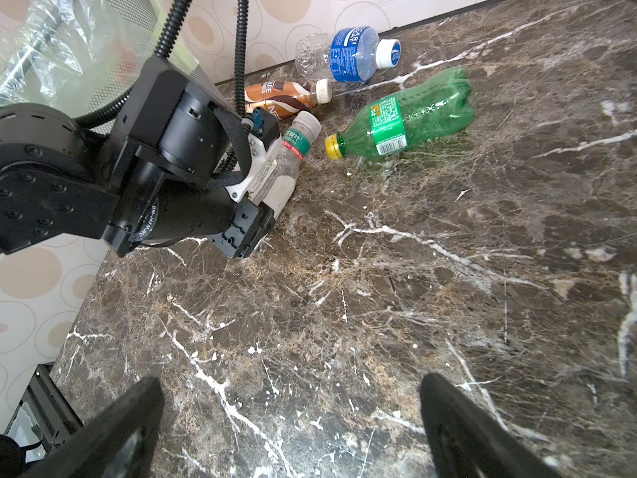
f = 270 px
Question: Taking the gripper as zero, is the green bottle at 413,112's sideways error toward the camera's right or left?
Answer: right

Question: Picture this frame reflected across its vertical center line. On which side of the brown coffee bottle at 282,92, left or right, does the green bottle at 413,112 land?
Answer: left

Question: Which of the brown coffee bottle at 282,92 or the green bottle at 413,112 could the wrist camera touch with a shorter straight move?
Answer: the green bottle

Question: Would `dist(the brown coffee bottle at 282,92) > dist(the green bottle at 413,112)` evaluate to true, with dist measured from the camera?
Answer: yes

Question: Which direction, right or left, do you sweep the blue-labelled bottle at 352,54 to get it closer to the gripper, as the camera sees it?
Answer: left

